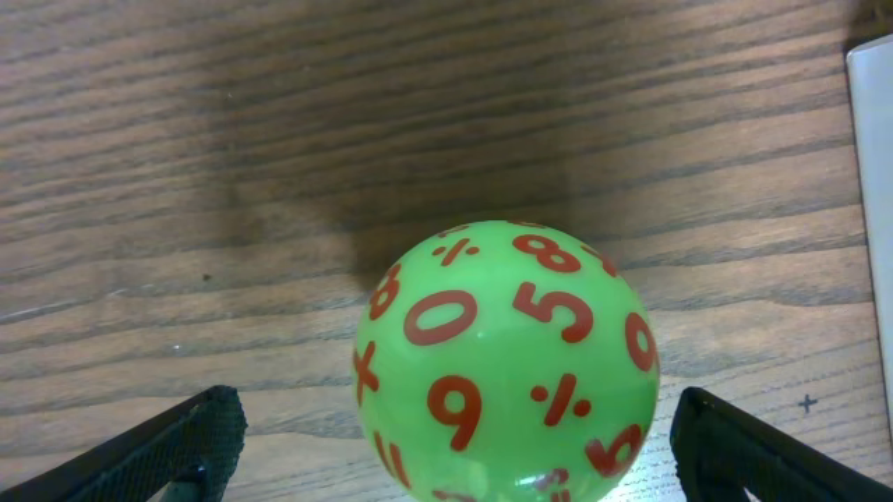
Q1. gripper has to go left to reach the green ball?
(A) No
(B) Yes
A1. A

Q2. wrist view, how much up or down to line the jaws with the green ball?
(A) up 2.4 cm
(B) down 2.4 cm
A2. A

